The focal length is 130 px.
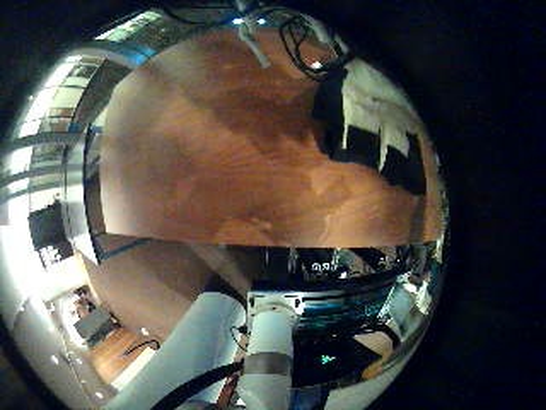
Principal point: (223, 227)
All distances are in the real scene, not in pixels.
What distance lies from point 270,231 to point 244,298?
1126 mm

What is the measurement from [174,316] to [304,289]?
2036 millimetres

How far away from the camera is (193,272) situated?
1.213 meters

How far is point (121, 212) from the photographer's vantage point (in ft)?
0.945

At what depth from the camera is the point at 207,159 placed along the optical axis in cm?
18.7

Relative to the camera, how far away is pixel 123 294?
210.9cm

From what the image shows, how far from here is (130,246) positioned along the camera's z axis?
0.753m

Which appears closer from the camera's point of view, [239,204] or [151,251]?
[239,204]

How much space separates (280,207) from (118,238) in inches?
86.04

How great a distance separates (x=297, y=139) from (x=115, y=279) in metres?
3.261

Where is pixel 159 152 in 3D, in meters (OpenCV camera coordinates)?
(-0.121, -0.145, 0.211)

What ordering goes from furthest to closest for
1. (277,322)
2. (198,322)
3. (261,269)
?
(261,269)
(198,322)
(277,322)

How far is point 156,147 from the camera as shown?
0.211 meters

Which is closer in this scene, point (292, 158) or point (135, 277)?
point (292, 158)

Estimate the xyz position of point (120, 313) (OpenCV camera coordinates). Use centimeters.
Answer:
(-313.5, 266.4, 275.4)

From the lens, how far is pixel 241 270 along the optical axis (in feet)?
3.370

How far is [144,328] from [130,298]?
1.210 m

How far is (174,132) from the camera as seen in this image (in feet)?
0.629

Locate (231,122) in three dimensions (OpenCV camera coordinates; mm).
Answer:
(14, -161, 161)

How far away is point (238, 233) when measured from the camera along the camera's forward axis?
0.200m

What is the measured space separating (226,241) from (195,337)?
0.819 metres

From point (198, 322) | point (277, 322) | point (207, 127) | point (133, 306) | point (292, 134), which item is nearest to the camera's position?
point (292, 134)

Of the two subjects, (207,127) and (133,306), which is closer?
(207,127)
